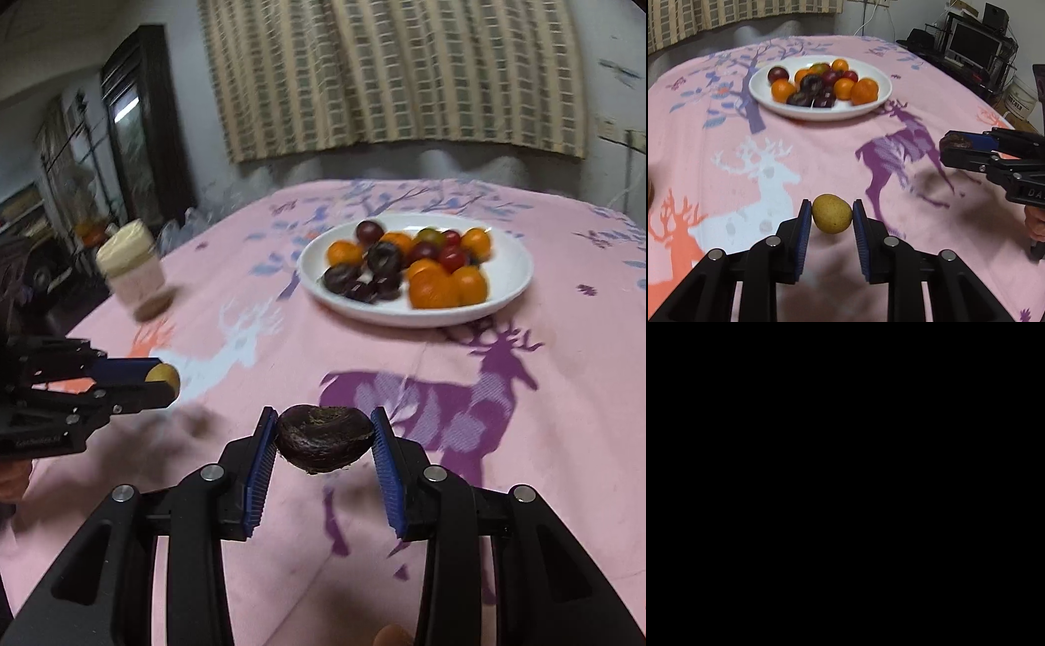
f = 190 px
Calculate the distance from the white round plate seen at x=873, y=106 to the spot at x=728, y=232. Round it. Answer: 24 cm.
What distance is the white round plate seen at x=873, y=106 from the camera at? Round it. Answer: 27 cm.
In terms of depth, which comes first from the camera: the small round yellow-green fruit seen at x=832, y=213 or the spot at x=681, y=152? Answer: The small round yellow-green fruit seen at x=832, y=213.
